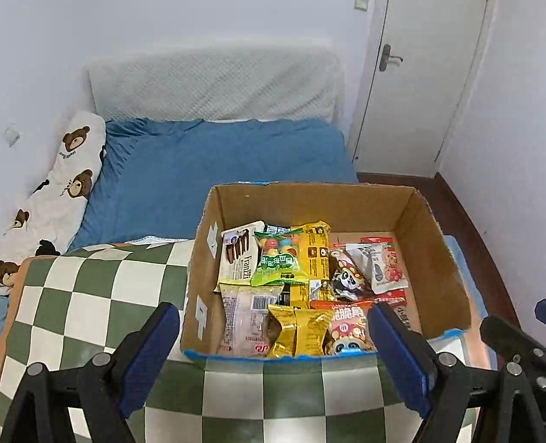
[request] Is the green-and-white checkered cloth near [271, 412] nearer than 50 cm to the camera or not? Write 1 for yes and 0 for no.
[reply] 1
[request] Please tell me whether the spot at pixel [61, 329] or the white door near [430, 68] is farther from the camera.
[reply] The white door near [430, 68] is the farther one.
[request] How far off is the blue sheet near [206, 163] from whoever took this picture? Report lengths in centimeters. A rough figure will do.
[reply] I'd estimate 118 cm.
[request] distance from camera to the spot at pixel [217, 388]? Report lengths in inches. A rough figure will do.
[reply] Estimated at 11 in.
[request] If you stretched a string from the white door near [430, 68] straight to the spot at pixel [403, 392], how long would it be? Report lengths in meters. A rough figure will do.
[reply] Close to 1.93 m.
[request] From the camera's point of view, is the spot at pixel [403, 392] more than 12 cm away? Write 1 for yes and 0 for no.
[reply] 0
